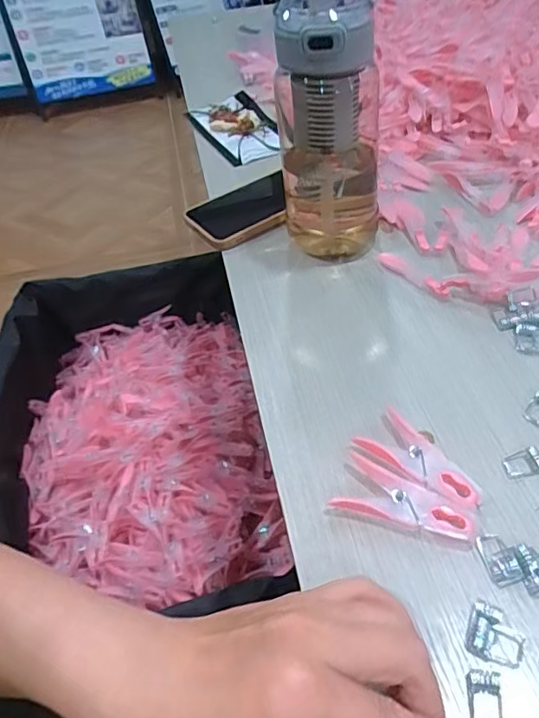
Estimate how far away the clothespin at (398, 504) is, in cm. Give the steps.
Edge pixels: (351, 467), (472, 520)
Actual size ~ 7.4 cm
Size in pixels = sqrt((472 - 351)**2 + (520 - 467)**2) = 132 px
Focal length ~ 550 px
Depth = focal length * actual size / size in pixels = 550 * 7.4 / 132 = 30.8 cm
